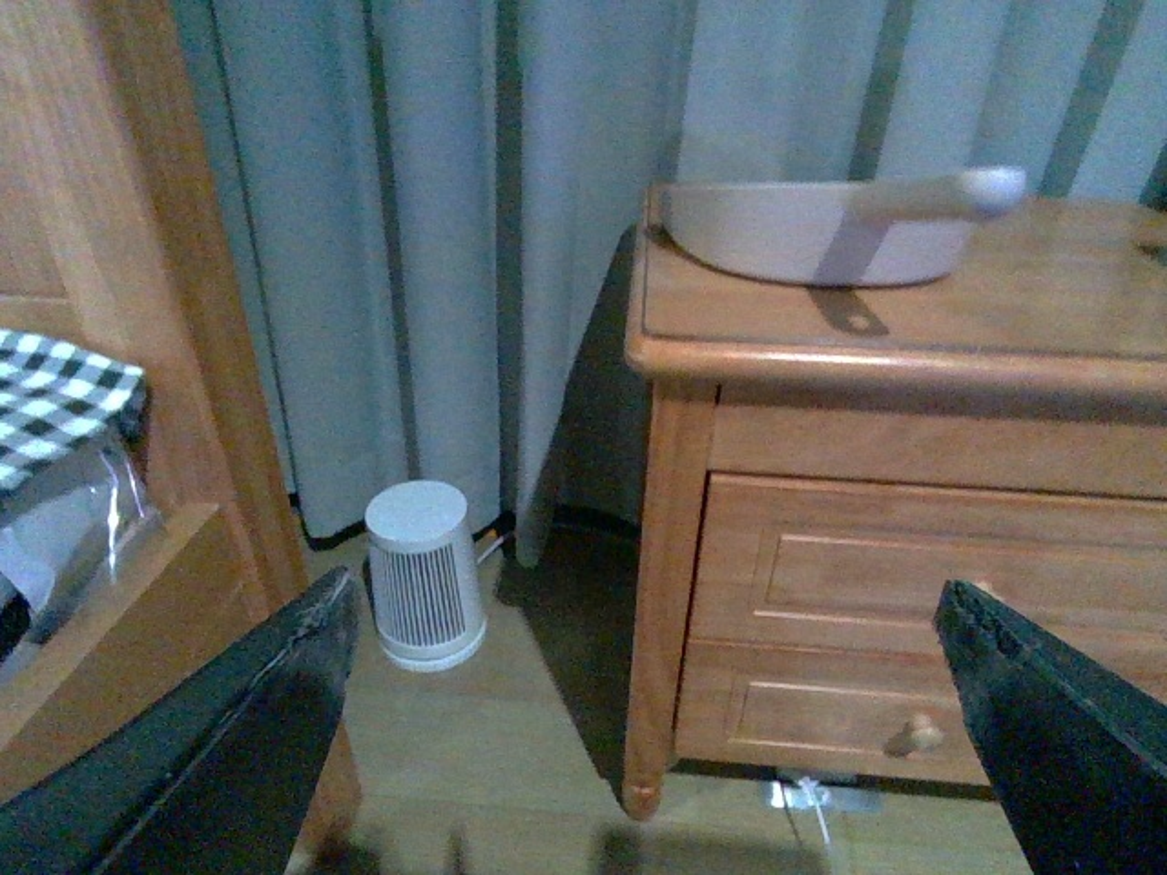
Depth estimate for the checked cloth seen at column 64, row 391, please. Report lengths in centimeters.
I'd estimate 37.7 cm.
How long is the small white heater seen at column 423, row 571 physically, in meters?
Approximately 0.214 m.
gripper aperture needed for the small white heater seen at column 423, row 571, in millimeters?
My estimate is 114 mm.
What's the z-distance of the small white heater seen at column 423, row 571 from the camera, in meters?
Roughly 0.774 m.
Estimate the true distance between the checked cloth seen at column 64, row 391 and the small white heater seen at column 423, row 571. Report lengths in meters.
Estimated: 0.440 m.
